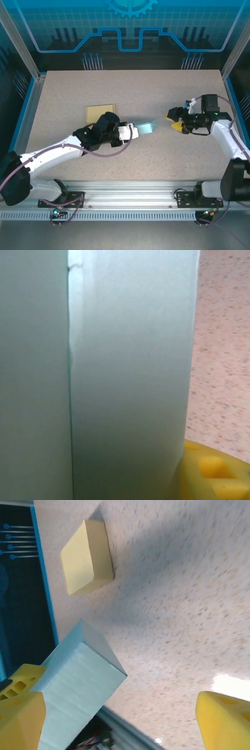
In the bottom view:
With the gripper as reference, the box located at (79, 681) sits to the left.
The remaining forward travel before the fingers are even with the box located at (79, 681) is 4 cm.
